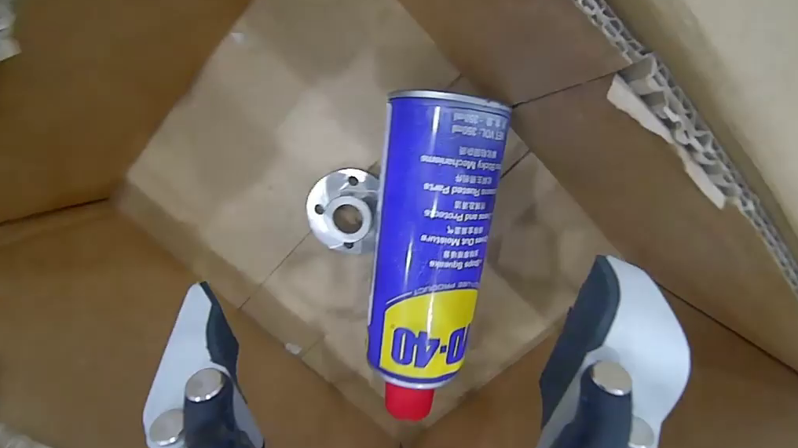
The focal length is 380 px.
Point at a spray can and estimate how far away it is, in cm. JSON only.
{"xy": [443, 151], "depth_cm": 18.4}
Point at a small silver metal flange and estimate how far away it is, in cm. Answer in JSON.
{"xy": [342, 203], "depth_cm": 23.6}
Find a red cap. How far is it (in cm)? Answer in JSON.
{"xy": [408, 405], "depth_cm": 23.8}
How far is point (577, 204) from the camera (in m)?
0.251
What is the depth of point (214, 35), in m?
0.215
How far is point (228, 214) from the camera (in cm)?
26.0
